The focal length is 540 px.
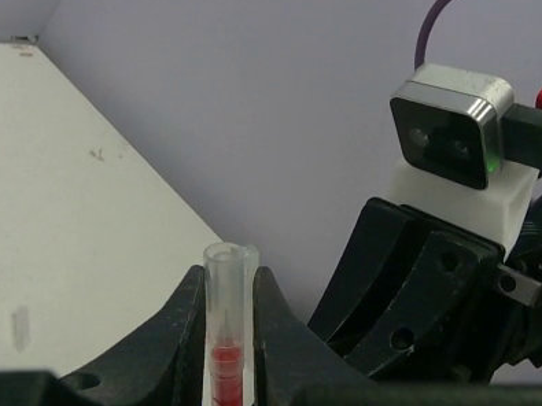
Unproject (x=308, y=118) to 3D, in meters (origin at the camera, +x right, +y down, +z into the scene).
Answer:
(0.057, -0.130, 0.833)

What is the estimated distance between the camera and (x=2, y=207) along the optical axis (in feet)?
1.98

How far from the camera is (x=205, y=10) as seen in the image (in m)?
0.85

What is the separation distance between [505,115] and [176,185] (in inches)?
30.67

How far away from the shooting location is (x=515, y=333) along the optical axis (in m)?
0.24

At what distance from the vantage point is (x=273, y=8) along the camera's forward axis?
817 mm

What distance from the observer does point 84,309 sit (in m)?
0.58

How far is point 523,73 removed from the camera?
28.28 inches

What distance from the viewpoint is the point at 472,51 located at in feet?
2.41

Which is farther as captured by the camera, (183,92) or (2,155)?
(183,92)

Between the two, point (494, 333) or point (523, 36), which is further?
point (523, 36)

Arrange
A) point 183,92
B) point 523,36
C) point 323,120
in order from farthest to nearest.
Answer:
point 183,92, point 323,120, point 523,36

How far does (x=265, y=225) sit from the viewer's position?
893mm

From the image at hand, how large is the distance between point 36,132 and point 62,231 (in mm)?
187

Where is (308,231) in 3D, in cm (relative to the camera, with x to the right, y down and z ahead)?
(5.9, 4.6, 87.0)

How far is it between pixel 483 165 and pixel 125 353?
0.16 meters

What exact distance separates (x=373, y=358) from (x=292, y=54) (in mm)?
687

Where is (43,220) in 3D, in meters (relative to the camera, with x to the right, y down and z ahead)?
(-0.274, 0.021, 0.634)

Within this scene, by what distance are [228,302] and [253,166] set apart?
757mm

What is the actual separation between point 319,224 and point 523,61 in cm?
36.9

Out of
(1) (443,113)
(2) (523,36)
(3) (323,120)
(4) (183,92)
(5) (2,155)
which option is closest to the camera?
(1) (443,113)

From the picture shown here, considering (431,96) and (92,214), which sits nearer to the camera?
(431,96)

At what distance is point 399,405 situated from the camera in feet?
0.11
